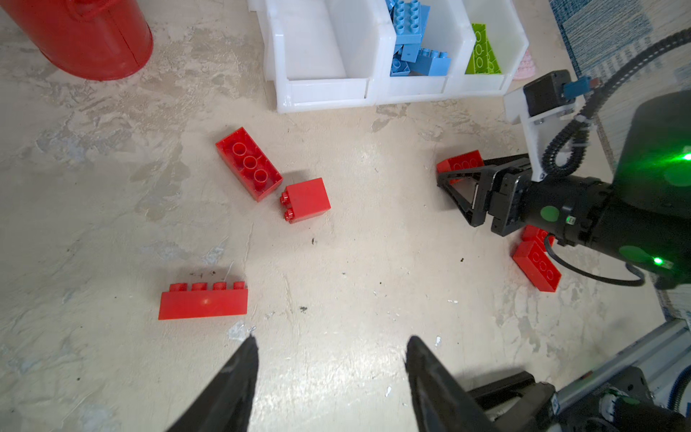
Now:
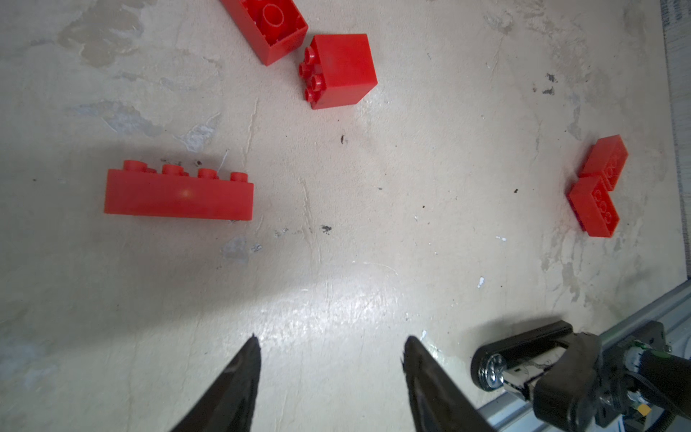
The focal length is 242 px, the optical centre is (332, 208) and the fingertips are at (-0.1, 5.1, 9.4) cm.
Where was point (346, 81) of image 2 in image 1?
[308, 211]
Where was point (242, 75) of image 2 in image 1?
[242, 209]
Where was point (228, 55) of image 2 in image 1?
[233, 198]
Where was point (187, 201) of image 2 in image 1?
[206, 306]
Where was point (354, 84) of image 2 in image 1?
[314, 212]
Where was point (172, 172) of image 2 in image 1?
[197, 288]
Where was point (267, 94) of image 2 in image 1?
[259, 219]
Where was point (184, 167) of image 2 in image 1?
[204, 279]
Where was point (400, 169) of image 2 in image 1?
[359, 256]
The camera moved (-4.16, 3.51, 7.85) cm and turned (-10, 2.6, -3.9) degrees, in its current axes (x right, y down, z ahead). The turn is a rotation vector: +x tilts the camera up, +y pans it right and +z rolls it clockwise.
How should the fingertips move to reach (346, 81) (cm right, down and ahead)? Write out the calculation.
Same point in image 1: (308, 211)
Lens distortion: small, but non-square pixels can throw off triangulation
Depth ≈ 15.4 cm
Right of the camera ≈ 0.9 cm
Down from the camera ≈ -7.6 cm
From the fingertips = (right, down, depth) − fingertips = (0.9, -7.6, 15.4) − (-0.1, 5.1, 9.4) = (1.0, -12.7, 6.0) cm
Between the fingers? no
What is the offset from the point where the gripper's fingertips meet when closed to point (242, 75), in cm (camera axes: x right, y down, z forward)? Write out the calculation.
Same point in image 1: (242, 209)
Lens distortion: small, but non-square pixels can throw off triangulation
Depth ≈ 16.1 cm
Right of the camera ≈ -5.9 cm
Down from the camera ≈ -8.3 cm
From the fingertips = (right, down, depth) − fingertips = (-5.9, -8.3, 16.1) − (-0.1, 5.1, 9.4) = (-5.8, -13.4, 6.7) cm
Between the fingers? no
